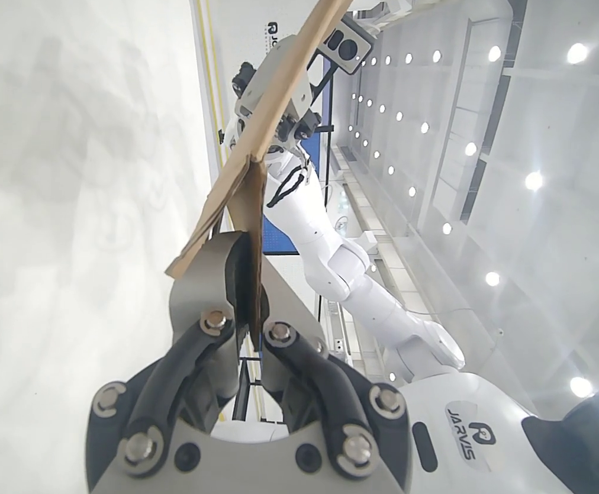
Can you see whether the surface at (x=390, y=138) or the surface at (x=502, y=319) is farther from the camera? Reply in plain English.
The more distant is the surface at (x=390, y=138).

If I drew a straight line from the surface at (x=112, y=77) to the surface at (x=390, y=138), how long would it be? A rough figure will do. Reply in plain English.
Around 717 centimeters.

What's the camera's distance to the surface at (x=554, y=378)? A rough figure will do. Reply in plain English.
It's 349 centimeters away.

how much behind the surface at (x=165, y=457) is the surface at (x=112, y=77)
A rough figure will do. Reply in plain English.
Close to 23 centimeters.

